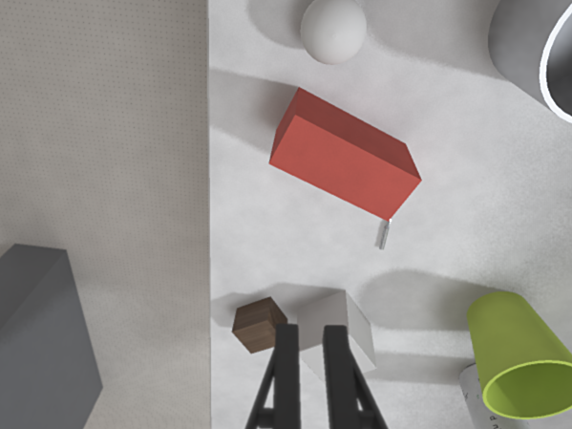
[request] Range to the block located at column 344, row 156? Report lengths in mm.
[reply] 270 millimeters
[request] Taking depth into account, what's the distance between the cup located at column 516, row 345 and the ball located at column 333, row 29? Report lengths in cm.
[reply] 29.9 centimeters
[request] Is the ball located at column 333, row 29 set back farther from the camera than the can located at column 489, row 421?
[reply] No
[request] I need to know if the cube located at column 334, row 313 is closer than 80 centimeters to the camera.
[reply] Yes
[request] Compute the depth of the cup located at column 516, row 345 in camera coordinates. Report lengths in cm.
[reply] 34.6 centimeters
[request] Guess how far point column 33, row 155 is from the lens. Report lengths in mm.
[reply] 1208 millimeters
